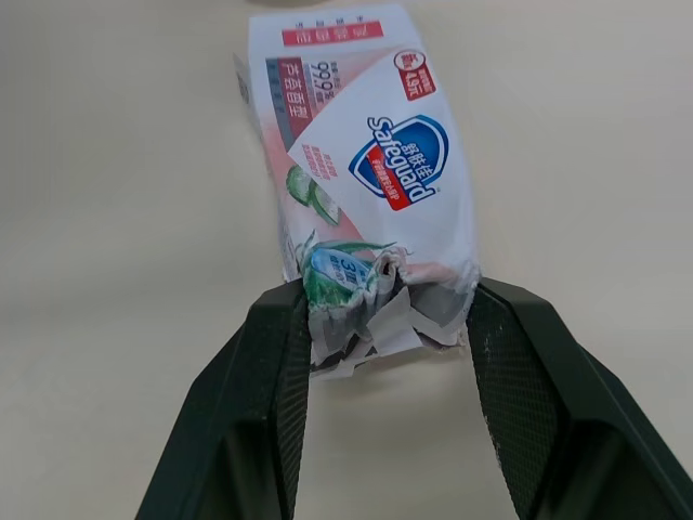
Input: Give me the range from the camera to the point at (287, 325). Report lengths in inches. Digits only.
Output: 2.9
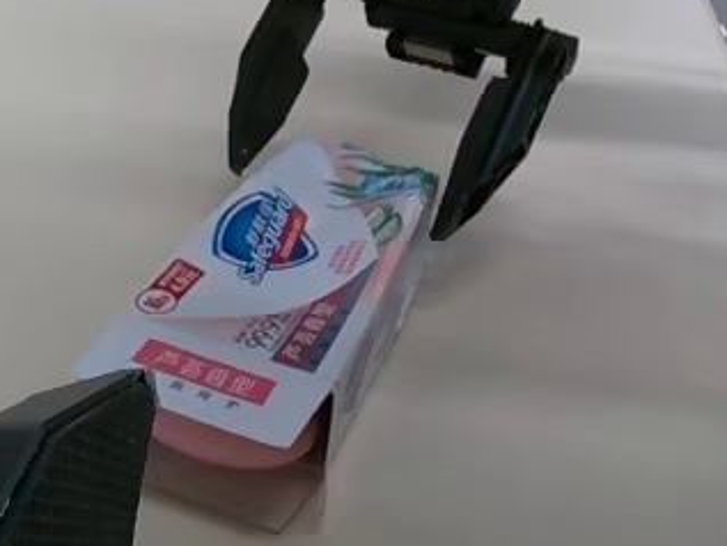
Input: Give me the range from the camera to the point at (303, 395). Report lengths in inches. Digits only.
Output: 8.3
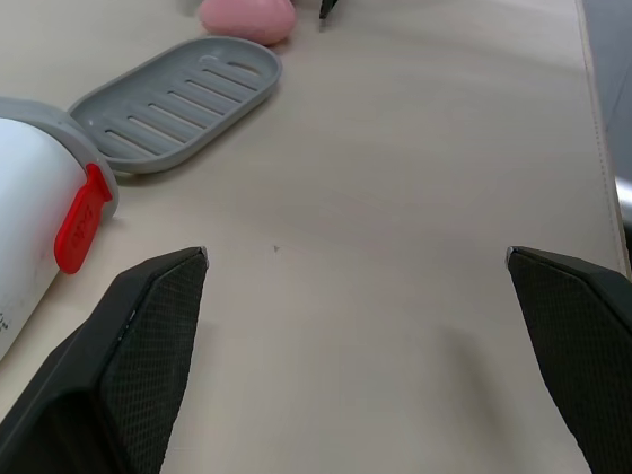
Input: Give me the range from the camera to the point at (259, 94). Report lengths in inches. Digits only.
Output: 7.2
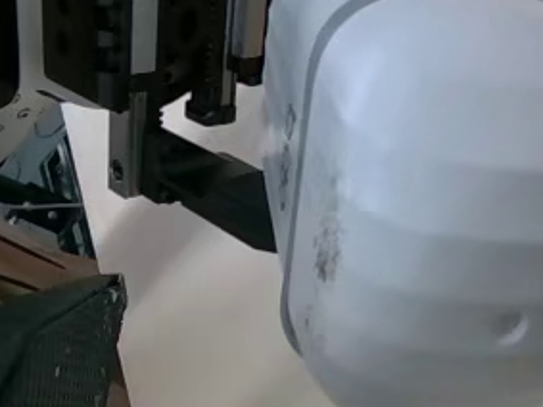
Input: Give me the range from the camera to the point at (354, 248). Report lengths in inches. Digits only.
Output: 3.5
